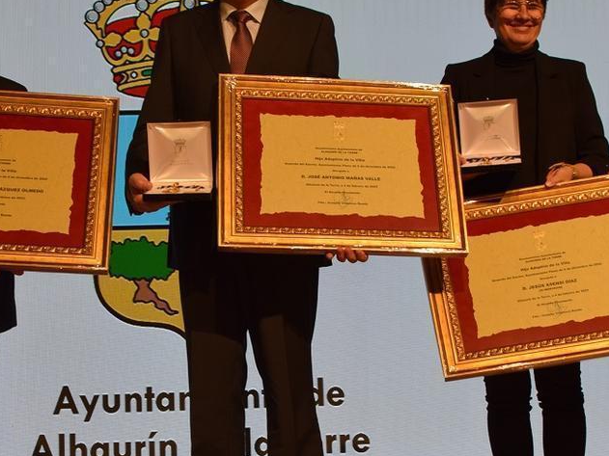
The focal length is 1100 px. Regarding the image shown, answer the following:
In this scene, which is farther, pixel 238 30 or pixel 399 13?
pixel 399 13

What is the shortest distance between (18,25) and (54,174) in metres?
2.33

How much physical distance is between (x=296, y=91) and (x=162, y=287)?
7.26 ft

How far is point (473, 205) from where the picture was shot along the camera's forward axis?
8.88ft

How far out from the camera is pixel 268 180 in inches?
97.0

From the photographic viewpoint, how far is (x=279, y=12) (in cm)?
268

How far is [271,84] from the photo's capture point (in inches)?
99.1

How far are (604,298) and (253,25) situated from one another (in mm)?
1068

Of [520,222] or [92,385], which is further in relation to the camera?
[92,385]

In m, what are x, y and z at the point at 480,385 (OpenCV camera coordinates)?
(0.75, 0.67, 4.74)

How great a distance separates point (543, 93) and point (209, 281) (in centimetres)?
101

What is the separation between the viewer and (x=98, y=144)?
2.62m

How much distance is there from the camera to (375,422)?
4655 millimetres

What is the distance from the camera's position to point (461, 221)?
8.28 ft

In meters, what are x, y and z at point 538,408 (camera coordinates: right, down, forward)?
(0.99, 0.76, 4.70)

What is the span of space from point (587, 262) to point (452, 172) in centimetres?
40

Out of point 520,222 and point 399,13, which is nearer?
point 520,222

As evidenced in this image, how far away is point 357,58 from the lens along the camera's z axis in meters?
4.82

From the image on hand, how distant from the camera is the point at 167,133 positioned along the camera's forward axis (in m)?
2.42

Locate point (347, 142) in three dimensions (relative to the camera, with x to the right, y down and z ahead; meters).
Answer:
(0.10, -0.20, 2.54)

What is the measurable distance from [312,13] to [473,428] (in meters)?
2.52
